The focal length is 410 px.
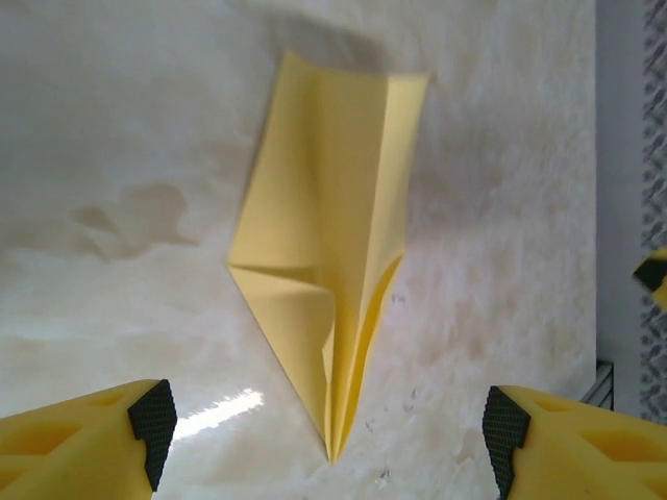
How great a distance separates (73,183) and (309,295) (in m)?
0.112

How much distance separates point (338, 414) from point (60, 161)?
167 millimetres

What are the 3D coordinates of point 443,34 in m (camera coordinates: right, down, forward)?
(0.083, -0.155, 0.287)

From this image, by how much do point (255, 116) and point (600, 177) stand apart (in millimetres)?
601

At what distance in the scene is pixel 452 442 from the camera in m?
0.314

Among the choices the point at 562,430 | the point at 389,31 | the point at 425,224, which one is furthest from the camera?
the point at 425,224

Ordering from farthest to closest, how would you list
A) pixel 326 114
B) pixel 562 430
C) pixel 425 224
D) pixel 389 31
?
pixel 425 224, pixel 389 31, pixel 326 114, pixel 562 430

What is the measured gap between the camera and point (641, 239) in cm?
57.4

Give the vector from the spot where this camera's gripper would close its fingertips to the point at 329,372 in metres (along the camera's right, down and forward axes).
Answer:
(0.001, 0.024, 0.108)

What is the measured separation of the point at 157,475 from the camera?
0.089 metres

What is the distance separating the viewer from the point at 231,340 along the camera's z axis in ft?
0.599

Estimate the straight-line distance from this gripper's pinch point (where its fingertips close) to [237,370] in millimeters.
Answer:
102

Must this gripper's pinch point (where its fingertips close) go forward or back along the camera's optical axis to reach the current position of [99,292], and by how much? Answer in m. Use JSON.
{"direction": "forward", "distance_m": 0.052}

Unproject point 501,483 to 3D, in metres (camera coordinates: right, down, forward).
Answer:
(0.038, 0.049, 0.087)

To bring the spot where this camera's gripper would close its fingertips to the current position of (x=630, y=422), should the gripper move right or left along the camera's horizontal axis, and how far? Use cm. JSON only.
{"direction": "right", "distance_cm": 5.3}

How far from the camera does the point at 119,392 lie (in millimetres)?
84

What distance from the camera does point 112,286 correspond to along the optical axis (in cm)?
14.9

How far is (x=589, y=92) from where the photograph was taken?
51.5 centimetres

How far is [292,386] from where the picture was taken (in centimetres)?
20.7

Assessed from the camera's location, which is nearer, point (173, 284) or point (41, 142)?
point (41, 142)

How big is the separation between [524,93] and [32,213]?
15.81 inches

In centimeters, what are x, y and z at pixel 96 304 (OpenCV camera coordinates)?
(-8.2, 1.8, 14.5)

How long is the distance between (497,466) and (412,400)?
0.640ft

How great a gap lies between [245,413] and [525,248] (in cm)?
32.0

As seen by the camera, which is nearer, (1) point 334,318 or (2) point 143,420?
(2) point 143,420

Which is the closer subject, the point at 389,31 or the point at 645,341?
the point at 389,31

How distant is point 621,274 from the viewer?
0.594m
